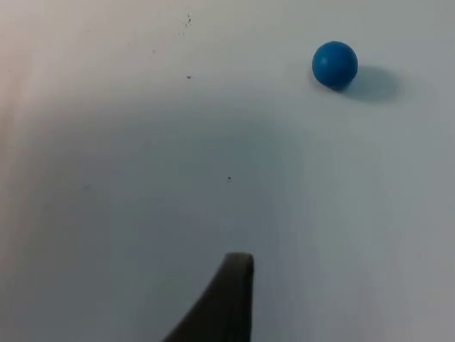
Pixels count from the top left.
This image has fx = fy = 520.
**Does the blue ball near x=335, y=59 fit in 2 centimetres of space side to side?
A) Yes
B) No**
B) No

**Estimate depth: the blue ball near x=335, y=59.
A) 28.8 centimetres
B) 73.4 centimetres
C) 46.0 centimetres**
C) 46.0 centimetres

